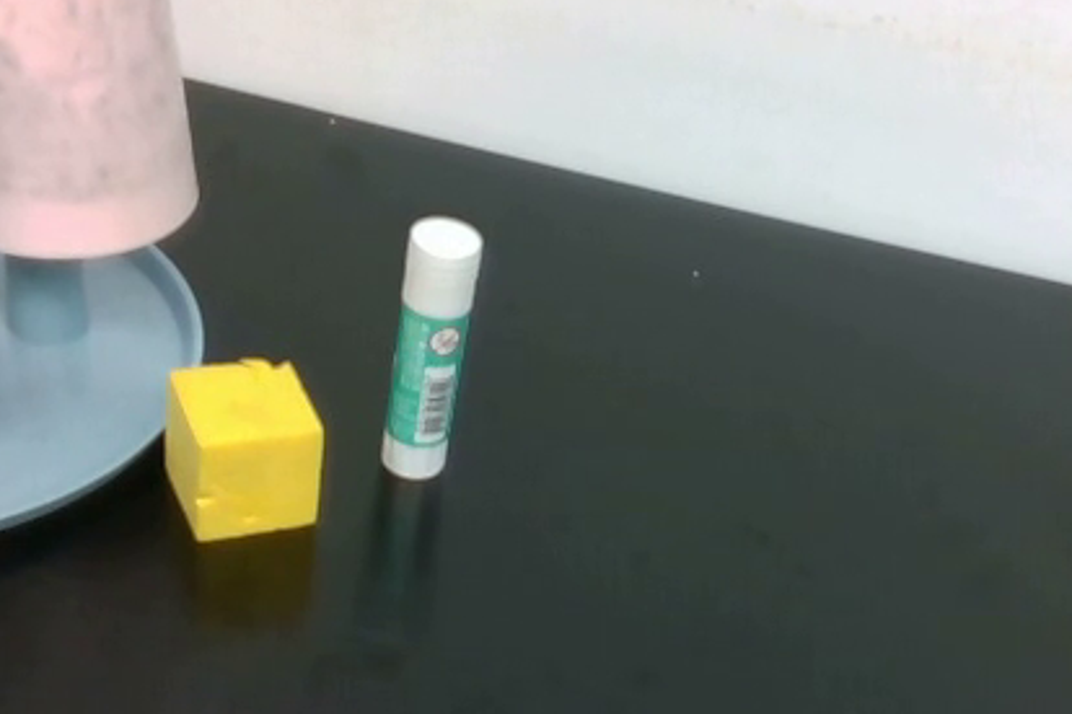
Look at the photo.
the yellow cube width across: 3.8 cm
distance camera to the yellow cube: 36.3 cm
